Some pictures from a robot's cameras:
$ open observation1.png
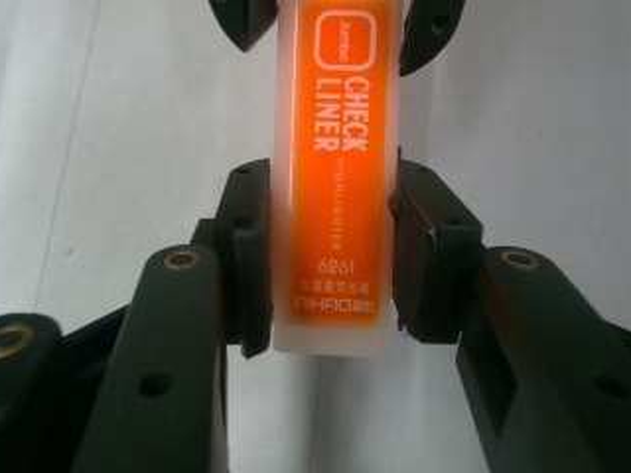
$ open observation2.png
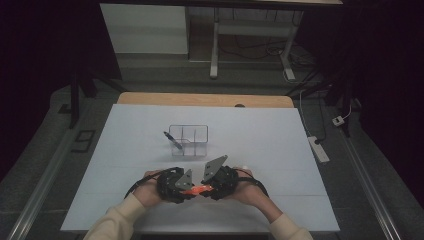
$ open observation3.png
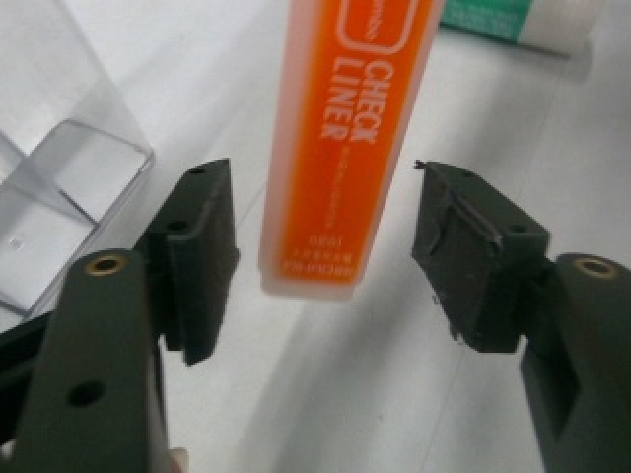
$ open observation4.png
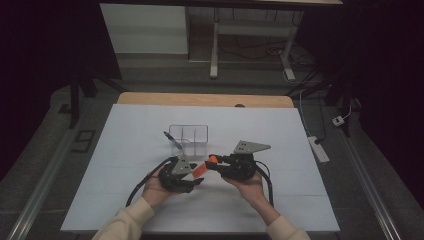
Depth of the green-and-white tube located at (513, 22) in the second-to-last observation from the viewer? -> That's 18.9 centimeters.
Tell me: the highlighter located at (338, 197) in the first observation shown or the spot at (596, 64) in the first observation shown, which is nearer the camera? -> The closer one is the highlighter located at (338, 197) in the first observation shown.
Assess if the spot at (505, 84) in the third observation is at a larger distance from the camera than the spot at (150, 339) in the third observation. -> Yes.
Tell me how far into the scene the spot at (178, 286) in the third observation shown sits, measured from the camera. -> 8.1 centimeters from the camera.
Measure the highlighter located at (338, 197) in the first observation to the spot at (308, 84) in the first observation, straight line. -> Around 2.2 centimeters.
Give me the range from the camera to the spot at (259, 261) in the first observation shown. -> The depth is 6.7 centimeters.
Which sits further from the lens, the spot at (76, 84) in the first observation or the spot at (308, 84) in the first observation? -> The spot at (76, 84) in the first observation is deeper.
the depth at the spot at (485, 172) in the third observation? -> The camera is 17.1 centimeters from the spot at (485, 172) in the third observation.
